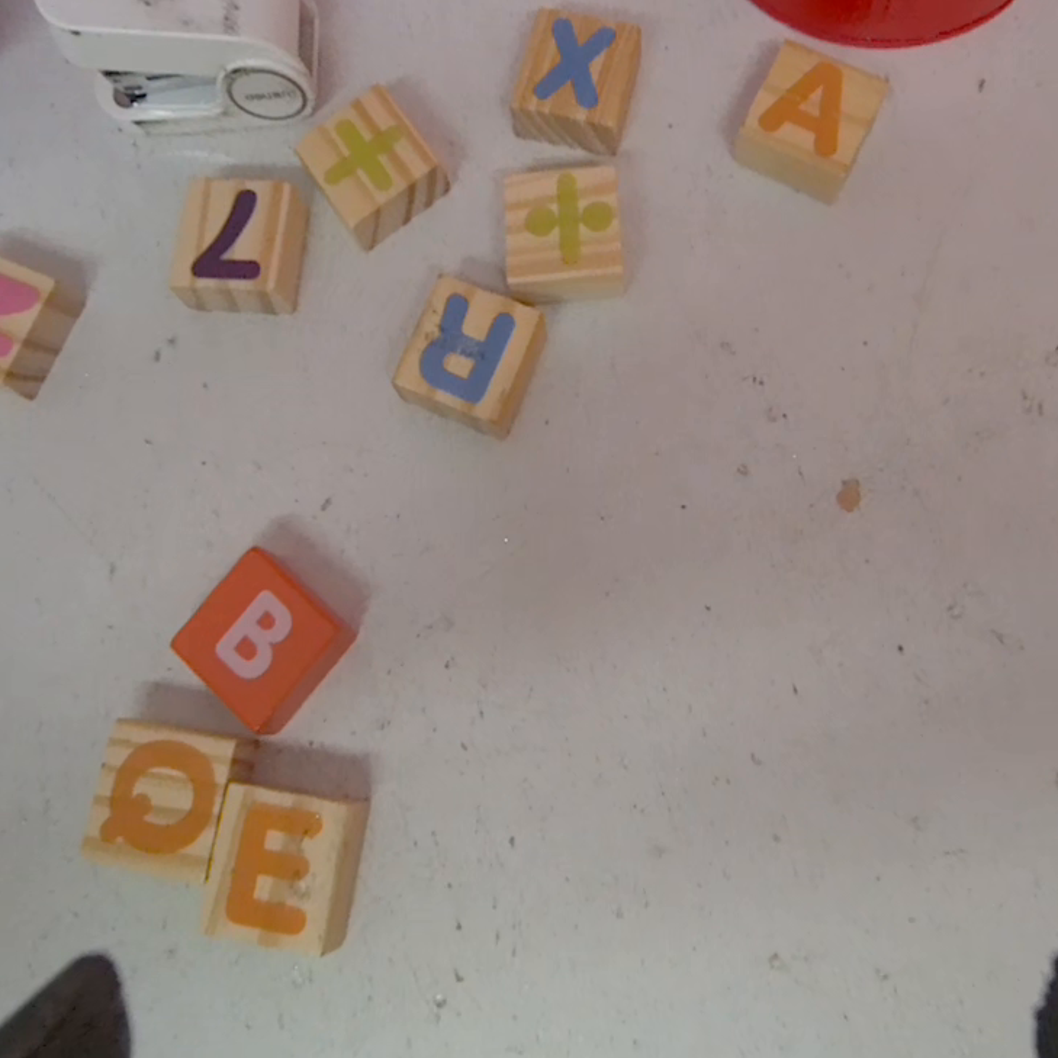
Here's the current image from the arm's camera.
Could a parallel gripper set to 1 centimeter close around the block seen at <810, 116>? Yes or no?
no
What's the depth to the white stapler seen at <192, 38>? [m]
approx. 0.253 meters
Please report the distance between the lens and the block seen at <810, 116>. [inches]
approx. 10.2 inches
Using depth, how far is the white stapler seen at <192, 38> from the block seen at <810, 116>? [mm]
approx. 162 millimeters
